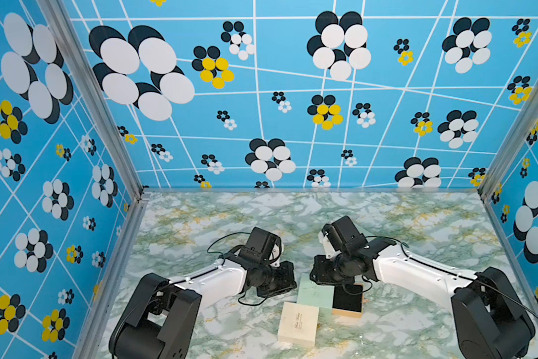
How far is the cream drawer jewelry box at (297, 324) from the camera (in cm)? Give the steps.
Edges: (295, 345), (299, 303)
Real size ≈ 10.1 cm
Size in the image = √((299 − 295)² + (345 − 303)²) = 42 px
Focal length ≈ 370 px
Distance from the camera = focal length × real size / size in the image = 370 × 10.1 / 42 = 89.0 cm
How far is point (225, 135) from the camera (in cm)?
109.7
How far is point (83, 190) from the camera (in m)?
0.989
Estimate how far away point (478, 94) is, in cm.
99.5
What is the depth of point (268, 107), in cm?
103.9
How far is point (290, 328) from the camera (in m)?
0.888
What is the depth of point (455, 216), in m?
1.160
